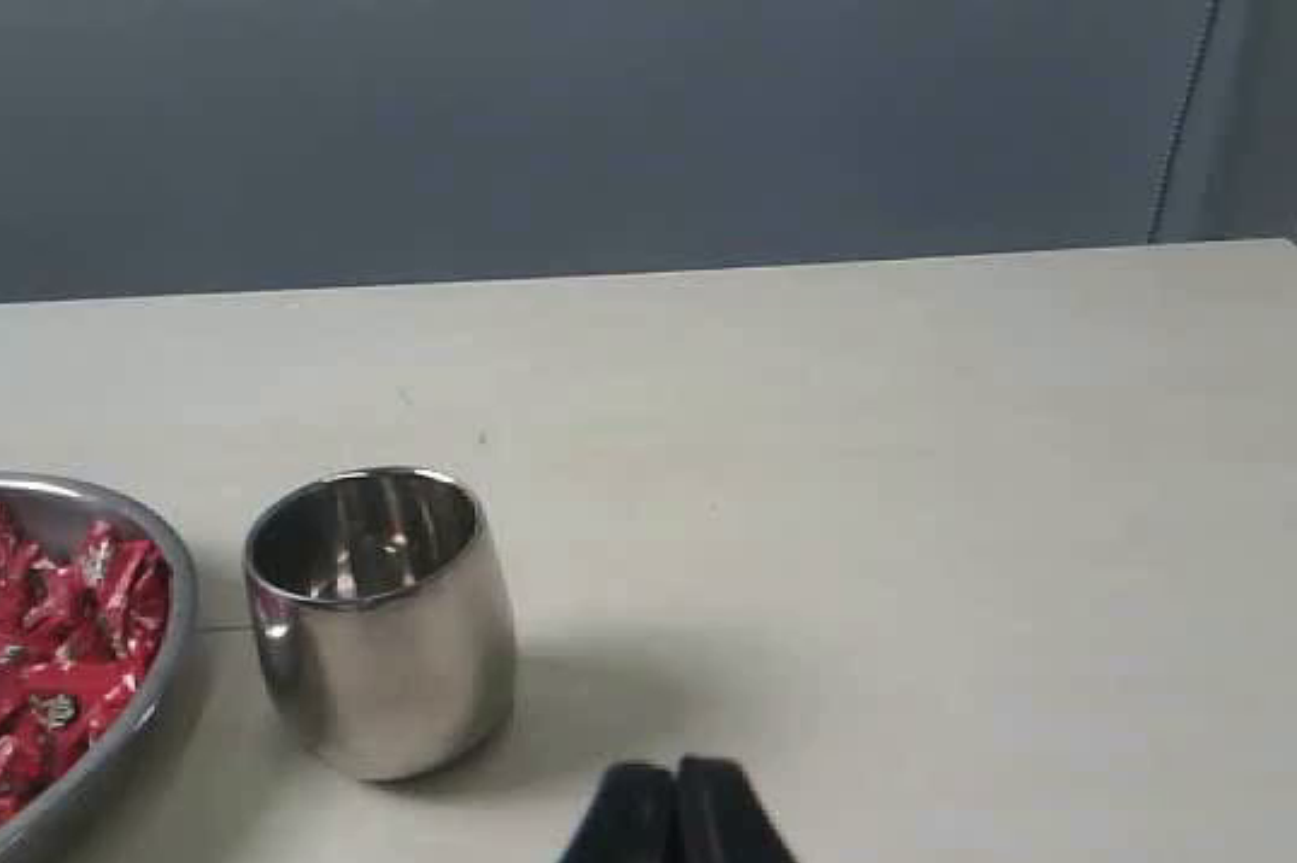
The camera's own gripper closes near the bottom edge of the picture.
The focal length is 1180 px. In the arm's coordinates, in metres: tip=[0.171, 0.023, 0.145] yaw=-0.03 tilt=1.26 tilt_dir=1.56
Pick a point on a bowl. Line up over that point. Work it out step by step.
Bowl: at (59, 832)
Where the gripper would land: below the picture
Error right in the picture ≈ -0.172 m
Error up in the picture ≈ 0.125 m
Picture right, in the arm's axes = (cos(yaw), sin(yaw)) = (cos(-0.03), sin(-0.03)) = (1.000, -0.030)
Picture up, in the arm's axes = (-sin(yaw), cos(yaw)) = (0.030, 1.000)
Move = error right · picture right + error up · picture up = -0.172 · (1.000, -0.030) + 0.125 · (0.030, 1.000) = (-0.168, 0.130) m
Goal = tip + move = (0.171, 0.023) + (-0.168, 0.130) = (0.003, 0.153) m
Distance to move = √((-0.168)² + 0.130²) = 0.212 m
Lined up to begin with (within 0.02 m)? 0.212 ≥ 0.02, so no
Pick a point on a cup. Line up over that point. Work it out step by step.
Cup: at (384, 627)
Where the gripper would land: below the picture
Error right in the picture ≈ -0.084 m
Error up in the picture ≈ 0.157 m
Picture right, in the arm's axes = (cos(yaw), sin(yaw)) = (cos(-0.03), sin(-0.03)) = (1.000, -0.030)
Picture up, in the arm's axes = (-sin(yaw), cos(yaw)) = (0.030, 1.000)
Move = error right · picture right + error up · picture up = -0.084 · (1.000, -0.030) + 0.157 · (0.030, 1.000) = (-0.079, 0.160) m
Goal = tip + move = (0.171, 0.023) + (-0.079, 0.160) = (0.092, 0.183) m
Distance to move = √((-0.079)² + 0.160²) = 0.178 m
Lined up to begin with (within 0.02 m)? 0.178 ≥ 0.02, so no
